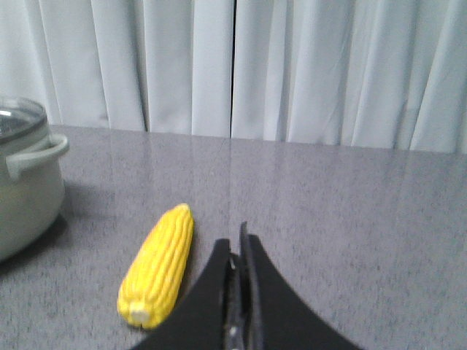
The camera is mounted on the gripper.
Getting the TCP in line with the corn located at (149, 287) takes 3 inches left and 5 inches down.
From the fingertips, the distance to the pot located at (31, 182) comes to 14 inches.
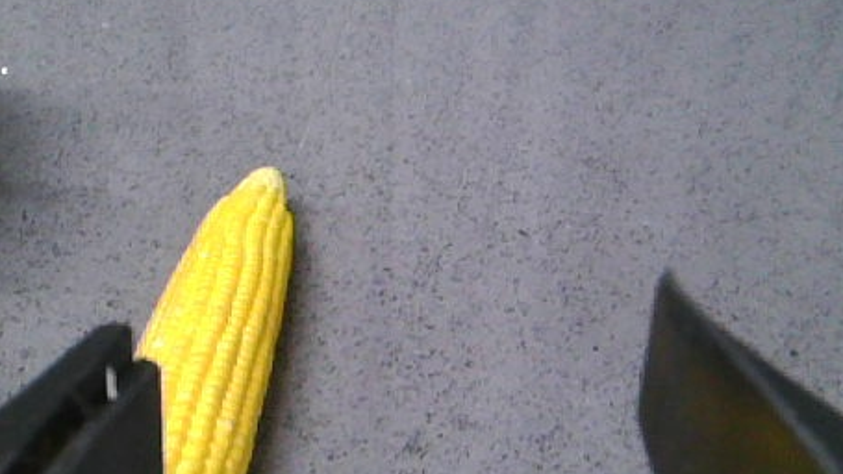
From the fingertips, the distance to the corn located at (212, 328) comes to 9 inches.
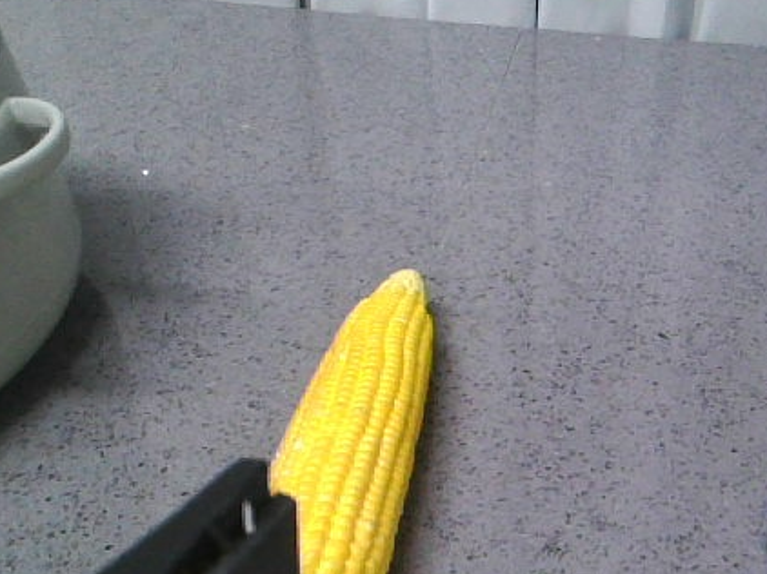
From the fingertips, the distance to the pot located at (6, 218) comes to 12 inches.
